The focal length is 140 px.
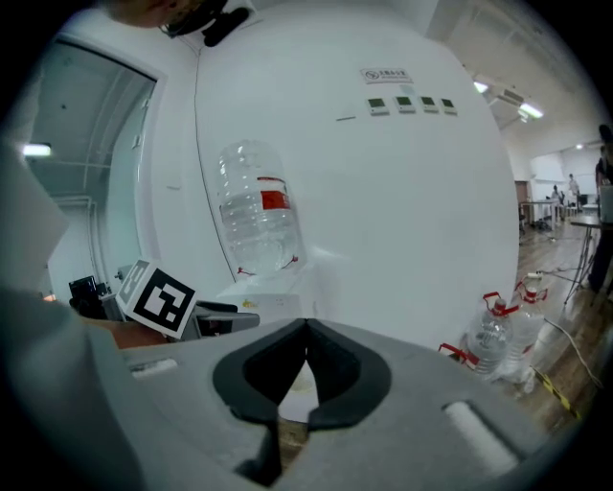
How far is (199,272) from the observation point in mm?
797

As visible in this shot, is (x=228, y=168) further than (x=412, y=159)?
No

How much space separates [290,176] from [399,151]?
491 mm

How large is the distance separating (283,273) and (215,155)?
0.752 meters

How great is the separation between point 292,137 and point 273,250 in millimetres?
527

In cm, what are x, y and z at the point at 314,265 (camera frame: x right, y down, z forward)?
(3.3, 8.5, 61.6)

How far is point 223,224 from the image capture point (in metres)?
0.448

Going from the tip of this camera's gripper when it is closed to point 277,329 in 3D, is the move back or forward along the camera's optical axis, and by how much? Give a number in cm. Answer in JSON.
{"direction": "back", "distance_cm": 1.9}

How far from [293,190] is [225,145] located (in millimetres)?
488

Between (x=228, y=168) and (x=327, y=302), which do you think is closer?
(x=228, y=168)

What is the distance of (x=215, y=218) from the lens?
70.4cm

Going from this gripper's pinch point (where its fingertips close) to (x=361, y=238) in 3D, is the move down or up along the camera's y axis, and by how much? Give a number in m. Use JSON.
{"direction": "up", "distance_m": 0.083}

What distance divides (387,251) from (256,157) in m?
0.613

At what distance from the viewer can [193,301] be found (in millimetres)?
138

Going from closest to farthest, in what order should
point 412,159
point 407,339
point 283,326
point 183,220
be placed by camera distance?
point 283,326 < point 412,159 < point 407,339 < point 183,220

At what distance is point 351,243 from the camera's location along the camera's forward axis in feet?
1.961

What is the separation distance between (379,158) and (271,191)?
18.43 inches

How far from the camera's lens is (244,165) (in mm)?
403

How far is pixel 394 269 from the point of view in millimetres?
572

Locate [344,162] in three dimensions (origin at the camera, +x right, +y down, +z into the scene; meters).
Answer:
(0.157, -0.350, 0.551)

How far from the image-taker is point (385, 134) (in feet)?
1.606

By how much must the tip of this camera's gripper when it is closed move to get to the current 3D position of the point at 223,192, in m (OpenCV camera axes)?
(-0.268, -0.229, 0.316)

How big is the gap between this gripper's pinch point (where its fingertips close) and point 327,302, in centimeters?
60.4

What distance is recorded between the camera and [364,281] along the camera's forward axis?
60.9 cm

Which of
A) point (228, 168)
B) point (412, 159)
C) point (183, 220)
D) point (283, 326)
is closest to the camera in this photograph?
point (283, 326)

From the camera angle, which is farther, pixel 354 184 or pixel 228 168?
pixel 354 184

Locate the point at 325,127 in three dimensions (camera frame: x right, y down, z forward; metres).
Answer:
(0.081, -0.528, 0.536)
